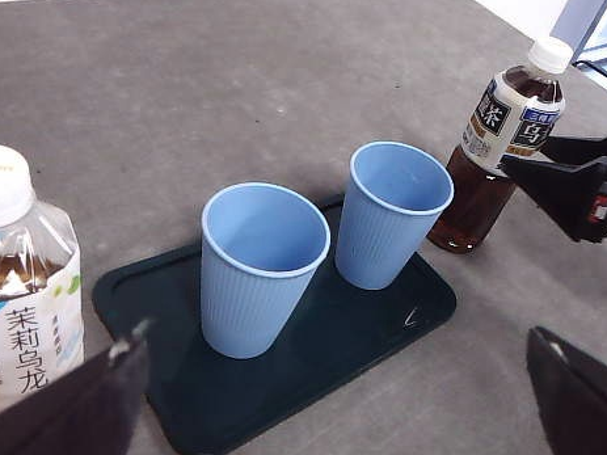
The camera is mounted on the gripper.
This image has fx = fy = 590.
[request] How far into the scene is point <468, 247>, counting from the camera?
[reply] Around 57.1 centimeters.
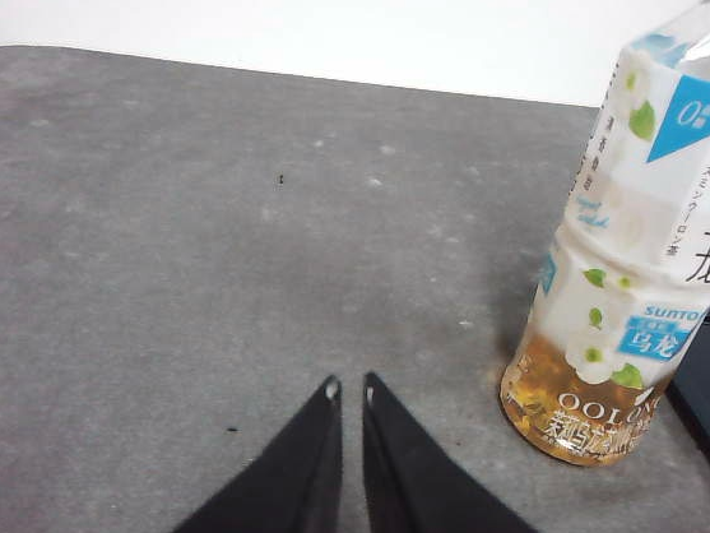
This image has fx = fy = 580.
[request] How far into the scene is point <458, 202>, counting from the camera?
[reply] Around 46.1 centimeters.
